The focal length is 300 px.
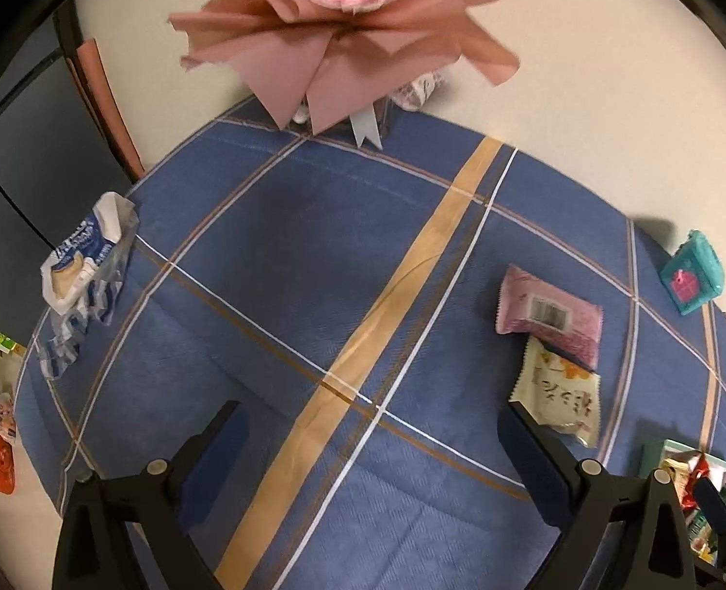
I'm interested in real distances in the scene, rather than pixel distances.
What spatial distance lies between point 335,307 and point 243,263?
3.76 inches

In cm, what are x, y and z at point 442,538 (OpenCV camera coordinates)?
(5.2, 16.2, 14.6)

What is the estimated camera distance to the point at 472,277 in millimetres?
239

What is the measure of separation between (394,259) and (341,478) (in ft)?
0.568

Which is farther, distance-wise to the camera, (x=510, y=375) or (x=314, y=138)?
(x=314, y=138)

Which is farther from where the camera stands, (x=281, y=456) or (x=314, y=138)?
(x=314, y=138)

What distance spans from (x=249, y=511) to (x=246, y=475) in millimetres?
27

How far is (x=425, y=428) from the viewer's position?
0.605 feet

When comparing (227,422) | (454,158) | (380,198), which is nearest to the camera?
(227,422)

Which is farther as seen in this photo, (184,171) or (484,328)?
(184,171)

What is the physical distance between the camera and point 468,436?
18.0 centimetres

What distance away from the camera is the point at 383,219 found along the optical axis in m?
0.269

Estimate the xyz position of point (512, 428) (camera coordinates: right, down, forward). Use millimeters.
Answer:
(54, 47, 90)

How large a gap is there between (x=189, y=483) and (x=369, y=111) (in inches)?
12.63

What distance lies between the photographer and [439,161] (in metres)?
0.313

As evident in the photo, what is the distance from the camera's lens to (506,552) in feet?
0.443

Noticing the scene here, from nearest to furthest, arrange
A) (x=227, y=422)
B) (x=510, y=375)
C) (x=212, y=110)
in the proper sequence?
(x=227, y=422)
(x=510, y=375)
(x=212, y=110)

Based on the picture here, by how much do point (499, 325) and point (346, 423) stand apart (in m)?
0.126

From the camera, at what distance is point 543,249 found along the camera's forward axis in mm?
254

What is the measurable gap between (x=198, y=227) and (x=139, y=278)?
0.273 feet

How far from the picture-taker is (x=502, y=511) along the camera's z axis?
0.152 meters

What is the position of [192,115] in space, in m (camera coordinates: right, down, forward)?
(-0.431, -0.464, 0.568)

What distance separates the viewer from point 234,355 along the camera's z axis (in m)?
0.209
